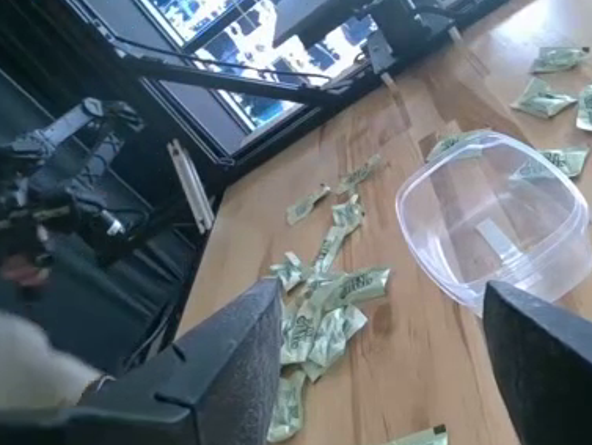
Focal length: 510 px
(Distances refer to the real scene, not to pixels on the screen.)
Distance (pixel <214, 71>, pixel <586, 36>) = 49.9 cm
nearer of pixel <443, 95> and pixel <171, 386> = pixel <171, 386>
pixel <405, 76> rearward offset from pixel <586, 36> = 22.1 cm
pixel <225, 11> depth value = 296.5 cm
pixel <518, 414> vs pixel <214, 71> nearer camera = pixel <518, 414>
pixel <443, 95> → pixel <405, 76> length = 13.0 cm
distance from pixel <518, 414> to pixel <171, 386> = 6.0 cm
